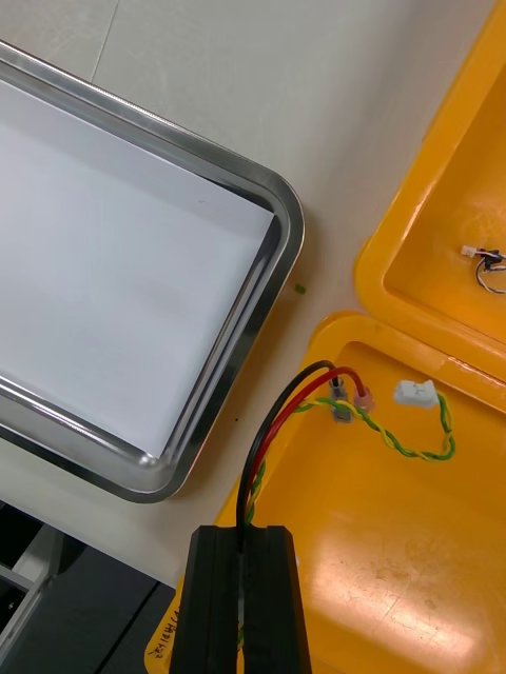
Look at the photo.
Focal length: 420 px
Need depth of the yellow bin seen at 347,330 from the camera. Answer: 9.1 inches or so.
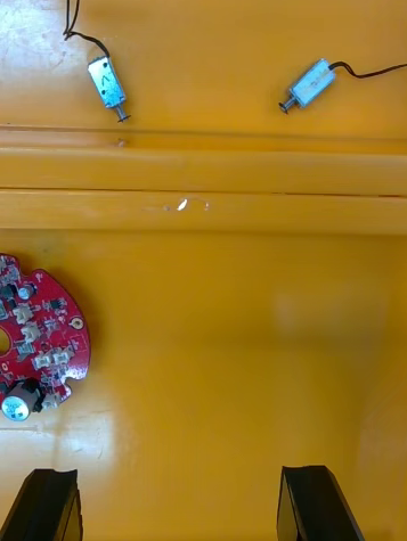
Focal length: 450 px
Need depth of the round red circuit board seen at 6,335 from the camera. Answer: 9.4 inches or so.
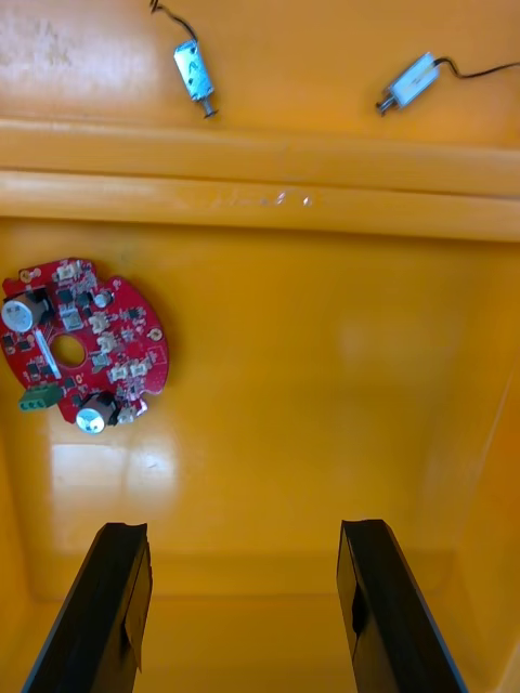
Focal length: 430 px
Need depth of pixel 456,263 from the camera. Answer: 8.8 inches or so.
